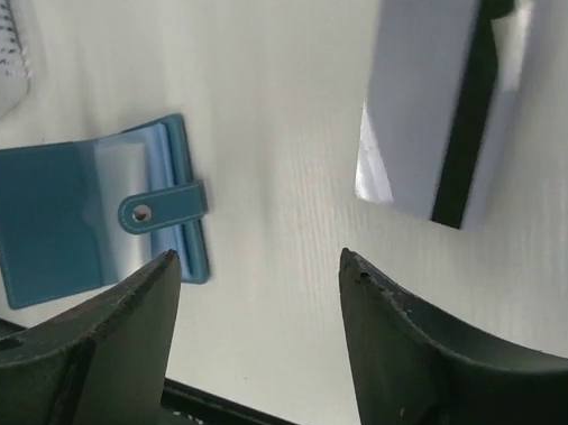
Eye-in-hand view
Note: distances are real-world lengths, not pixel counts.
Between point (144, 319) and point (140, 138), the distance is 7.4 inches.
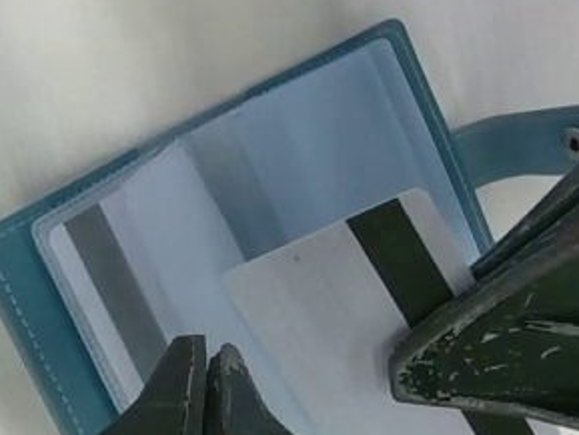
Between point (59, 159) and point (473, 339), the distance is 4.6 inches.
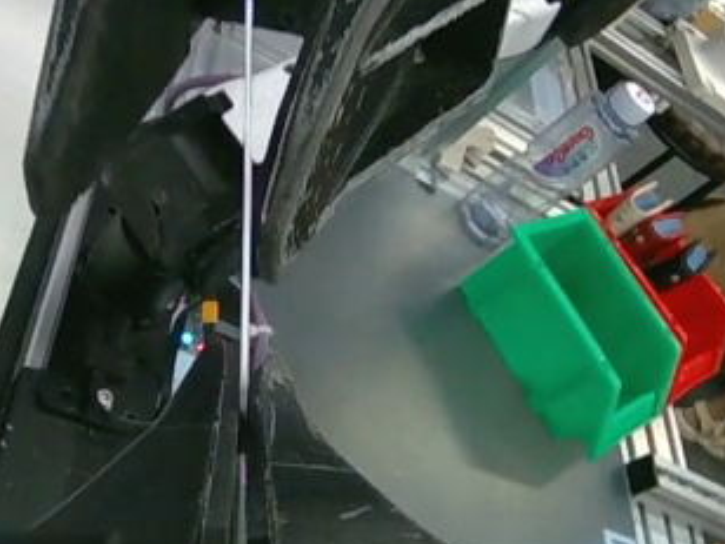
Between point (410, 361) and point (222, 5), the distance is 20.8 inches.
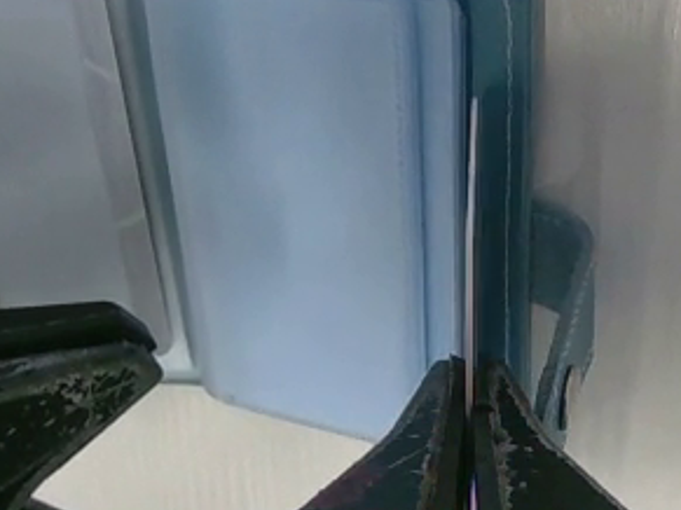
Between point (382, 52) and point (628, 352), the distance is 2.8 inches.
